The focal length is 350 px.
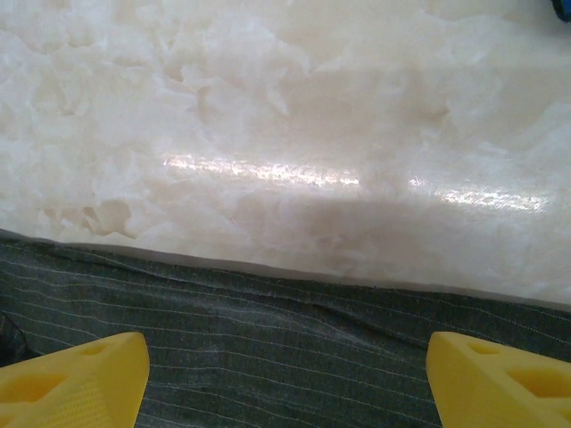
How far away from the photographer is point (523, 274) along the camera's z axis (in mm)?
184

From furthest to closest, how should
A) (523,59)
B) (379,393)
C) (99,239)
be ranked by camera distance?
(99,239) → (379,393) → (523,59)

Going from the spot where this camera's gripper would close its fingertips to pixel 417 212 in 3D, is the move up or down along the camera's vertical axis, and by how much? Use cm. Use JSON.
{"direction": "up", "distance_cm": 3.8}

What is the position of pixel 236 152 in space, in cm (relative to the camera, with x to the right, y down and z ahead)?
(-3.0, -3.9, 21.3)

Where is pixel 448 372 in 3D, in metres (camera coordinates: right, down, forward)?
(0.039, 0.037, 0.084)

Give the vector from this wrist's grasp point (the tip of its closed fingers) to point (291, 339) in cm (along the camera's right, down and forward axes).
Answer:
(0.3, 4.1, 12.7)

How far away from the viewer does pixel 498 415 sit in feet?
0.21

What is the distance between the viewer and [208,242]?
22.8cm

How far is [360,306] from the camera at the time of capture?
195 millimetres

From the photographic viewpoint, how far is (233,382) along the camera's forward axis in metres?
0.23

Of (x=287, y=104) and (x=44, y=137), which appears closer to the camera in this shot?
(x=287, y=104)

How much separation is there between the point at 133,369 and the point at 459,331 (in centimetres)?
17.0

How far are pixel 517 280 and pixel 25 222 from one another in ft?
1.10

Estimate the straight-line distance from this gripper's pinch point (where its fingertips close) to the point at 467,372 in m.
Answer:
0.04

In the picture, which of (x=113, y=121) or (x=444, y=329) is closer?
(x=444, y=329)

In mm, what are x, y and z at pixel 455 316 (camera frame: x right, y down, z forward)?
(92, 54, 190)

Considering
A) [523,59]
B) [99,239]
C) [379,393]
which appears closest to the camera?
[523,59]

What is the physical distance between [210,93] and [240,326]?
5.84 inches

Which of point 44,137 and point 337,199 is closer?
point 337,199

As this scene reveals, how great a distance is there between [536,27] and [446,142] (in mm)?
64

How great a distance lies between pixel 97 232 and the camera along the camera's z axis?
0.25 m

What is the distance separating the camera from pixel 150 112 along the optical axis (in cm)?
22.3

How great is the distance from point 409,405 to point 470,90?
0.18 meters

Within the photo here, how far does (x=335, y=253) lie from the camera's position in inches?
8.19

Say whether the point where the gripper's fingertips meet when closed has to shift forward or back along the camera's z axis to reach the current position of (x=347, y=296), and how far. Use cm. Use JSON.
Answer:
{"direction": "forward", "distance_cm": 10.5}

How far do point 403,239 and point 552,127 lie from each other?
8.9 cm

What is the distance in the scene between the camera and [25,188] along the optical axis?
260 mm
